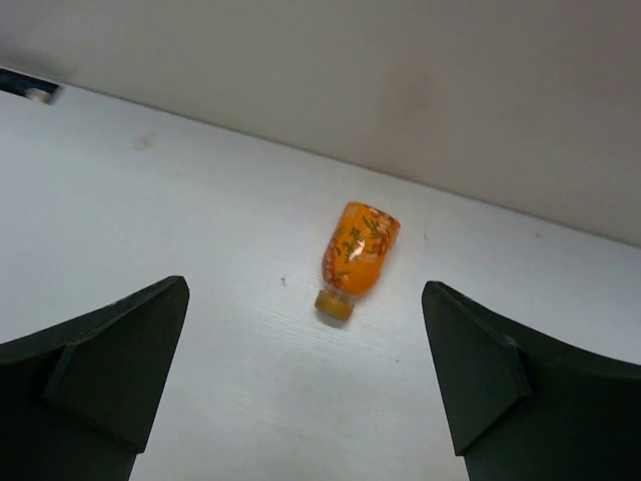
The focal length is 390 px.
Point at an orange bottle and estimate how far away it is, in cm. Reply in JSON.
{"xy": [366, 232], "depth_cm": 38.8}
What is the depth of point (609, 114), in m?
0.317
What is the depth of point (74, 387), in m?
0.083
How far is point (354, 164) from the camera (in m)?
0.494
